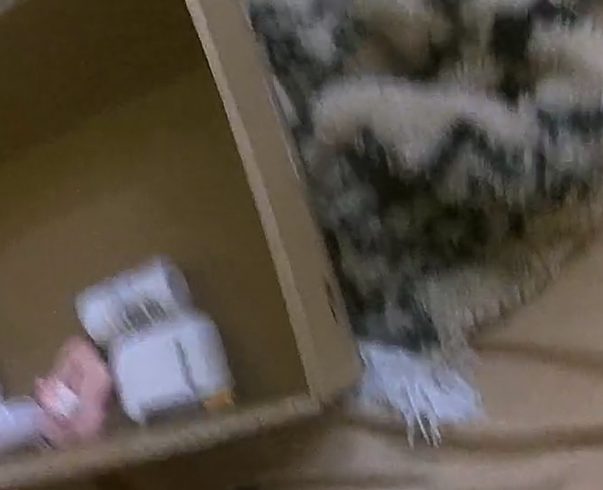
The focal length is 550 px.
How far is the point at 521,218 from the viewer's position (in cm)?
20.8

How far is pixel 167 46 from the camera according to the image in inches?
10.07

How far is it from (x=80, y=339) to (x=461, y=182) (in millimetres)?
193

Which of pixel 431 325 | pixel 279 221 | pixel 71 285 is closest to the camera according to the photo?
pixel 279 221

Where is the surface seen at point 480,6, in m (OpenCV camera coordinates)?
(0.079, -0.104, 0.214)

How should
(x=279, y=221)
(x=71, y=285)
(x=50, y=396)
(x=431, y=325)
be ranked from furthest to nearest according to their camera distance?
(x=71, y=285)
(x=50, y=396)
(x=431, y=325)
(x=279, y=221)

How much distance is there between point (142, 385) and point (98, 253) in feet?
0.251

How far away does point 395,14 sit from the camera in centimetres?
24.0

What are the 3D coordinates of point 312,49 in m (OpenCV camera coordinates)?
(0.009, -0.103, 0.279)

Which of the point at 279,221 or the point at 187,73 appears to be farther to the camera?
the point at 187,73

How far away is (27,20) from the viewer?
0.202m

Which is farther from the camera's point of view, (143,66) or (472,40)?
(143,66)

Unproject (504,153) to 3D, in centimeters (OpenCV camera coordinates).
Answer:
(7.3, -3.5, 18.8)

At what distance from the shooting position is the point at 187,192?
263mm

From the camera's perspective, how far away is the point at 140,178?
271mm

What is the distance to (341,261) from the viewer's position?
231 millimetres

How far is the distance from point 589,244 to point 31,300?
0.281 metres

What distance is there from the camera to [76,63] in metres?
0.244

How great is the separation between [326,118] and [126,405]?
0.155 metres

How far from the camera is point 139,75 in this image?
0.270 meters

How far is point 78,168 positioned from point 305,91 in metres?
0.127

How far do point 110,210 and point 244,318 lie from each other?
0.307ft

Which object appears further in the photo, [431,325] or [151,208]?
[151,208]
